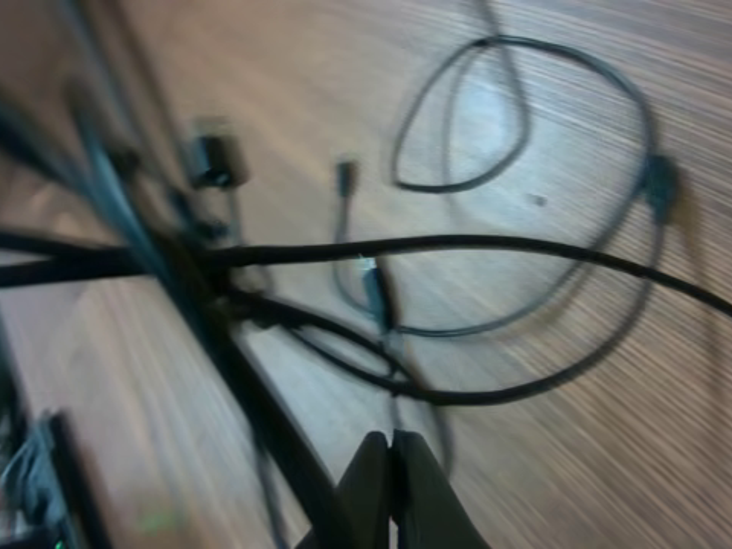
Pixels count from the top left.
Determine whether point (519, 287) is positioned at a distance of less than 33 centimetres from the camera.

Yep

Give me the direct distance from point (519, 287) to point (261, 223). [cm]

19.8 centimetres

Between point (237, 107) and point (699, 398), how far is it, in cm?

36.4 centimetres

How far away does point (261, 223) sit from the point where this was shot, in cm?

35.8 centimetres

Find which of point (340, 67) and point (237, 107) lies farther from the camera.

Point (237, 107)

Measure how far point (67, 314) and point (624, 522) are from each other. [cm]

55.0 centimetres

